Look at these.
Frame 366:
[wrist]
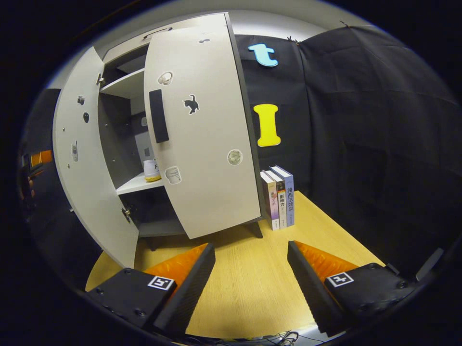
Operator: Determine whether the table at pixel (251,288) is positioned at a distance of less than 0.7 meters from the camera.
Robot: Yes.
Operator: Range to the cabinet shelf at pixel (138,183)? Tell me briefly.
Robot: 0.466 meters from the camera.
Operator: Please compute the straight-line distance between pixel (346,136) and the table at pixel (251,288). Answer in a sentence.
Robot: They're about 0.950 meters apart.
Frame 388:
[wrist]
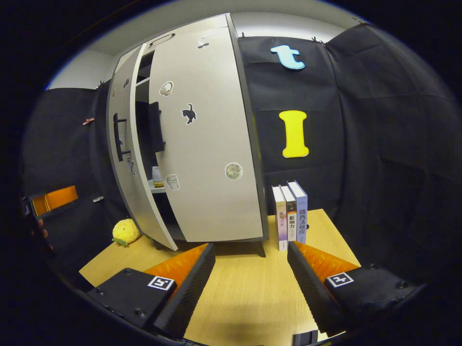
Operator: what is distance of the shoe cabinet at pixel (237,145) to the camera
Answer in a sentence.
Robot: The camera is 0.356 meters from the shoe cabinet at pixel (237,145).
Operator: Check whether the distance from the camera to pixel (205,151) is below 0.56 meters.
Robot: Yes.
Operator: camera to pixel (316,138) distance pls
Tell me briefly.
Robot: Approximately 0.744 meters.
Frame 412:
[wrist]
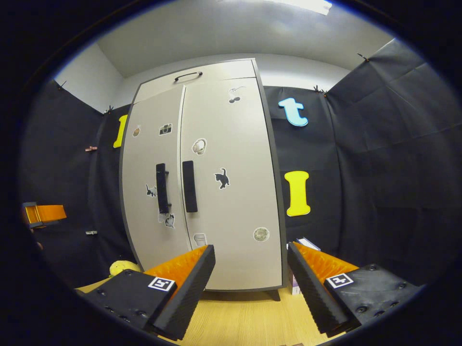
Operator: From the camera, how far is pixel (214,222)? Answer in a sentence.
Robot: I'd estimate 0.366 meters.
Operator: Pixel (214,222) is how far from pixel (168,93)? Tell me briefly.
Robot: About 0.520 meters, straight-line.
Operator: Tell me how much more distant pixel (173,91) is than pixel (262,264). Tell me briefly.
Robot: Around 0.110 meters deeper.
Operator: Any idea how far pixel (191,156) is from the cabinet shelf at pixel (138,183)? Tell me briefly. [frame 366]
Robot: 0.254 meters or so.
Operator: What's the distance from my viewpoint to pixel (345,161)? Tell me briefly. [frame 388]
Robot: Approximately 0.763 meters.
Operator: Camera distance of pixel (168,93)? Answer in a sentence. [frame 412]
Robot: It's 0.460 meters away.
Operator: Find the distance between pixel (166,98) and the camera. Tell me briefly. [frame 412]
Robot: Around 0.454 meters.
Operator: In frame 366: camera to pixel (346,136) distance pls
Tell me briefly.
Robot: Maybe 0.678 meters.
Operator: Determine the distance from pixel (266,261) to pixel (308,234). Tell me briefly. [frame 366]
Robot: 0.210 meters or so.
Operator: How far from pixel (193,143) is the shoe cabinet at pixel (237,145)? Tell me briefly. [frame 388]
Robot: Just about 0.109 meters.
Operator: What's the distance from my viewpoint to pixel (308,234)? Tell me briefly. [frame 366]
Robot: Depth: 0.488 meters.
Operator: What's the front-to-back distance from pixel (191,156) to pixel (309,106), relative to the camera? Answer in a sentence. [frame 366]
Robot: It's 0.482 meters farther away.
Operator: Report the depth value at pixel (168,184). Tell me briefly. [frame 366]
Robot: Somewhere near 0.386 meters.
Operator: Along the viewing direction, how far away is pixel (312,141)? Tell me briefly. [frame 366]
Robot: Somewhere near 0.954 meters.
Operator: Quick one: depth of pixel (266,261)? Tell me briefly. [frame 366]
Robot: Estimated at 0.418 meters.
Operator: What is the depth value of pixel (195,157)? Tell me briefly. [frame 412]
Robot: About 0.395 meters from the camera.
